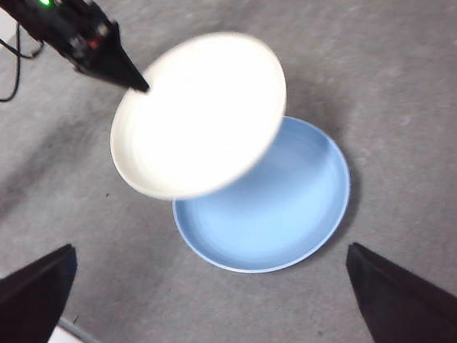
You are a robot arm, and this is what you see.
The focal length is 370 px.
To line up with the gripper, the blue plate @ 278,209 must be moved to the left in this image.
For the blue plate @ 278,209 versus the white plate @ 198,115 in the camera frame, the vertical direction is down.
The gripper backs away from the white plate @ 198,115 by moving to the right.
